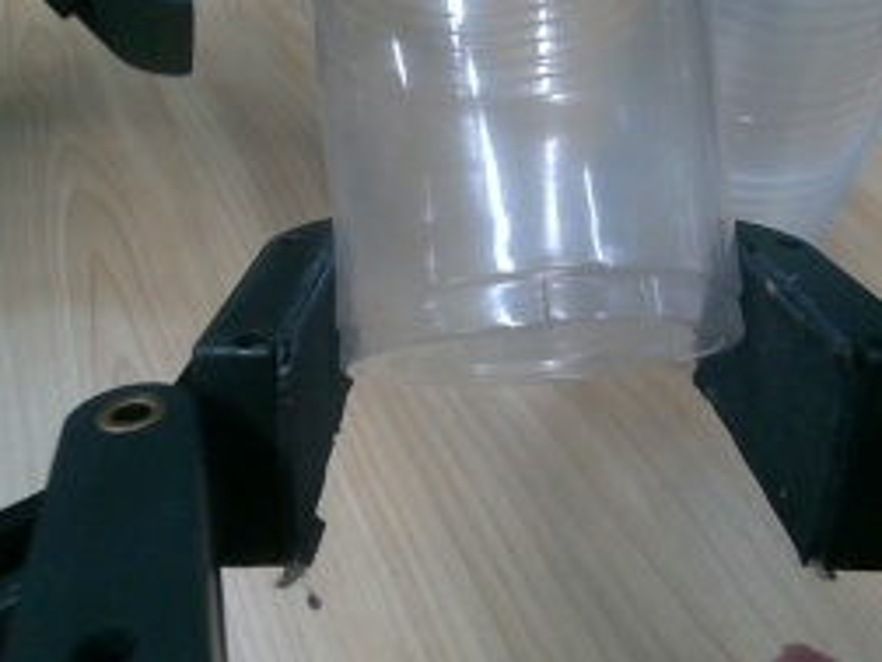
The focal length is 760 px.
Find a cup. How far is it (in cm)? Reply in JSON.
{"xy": [540, 267], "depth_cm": 7.7}
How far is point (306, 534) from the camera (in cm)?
8.0
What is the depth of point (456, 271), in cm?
7.8
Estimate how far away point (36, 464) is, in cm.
24.0
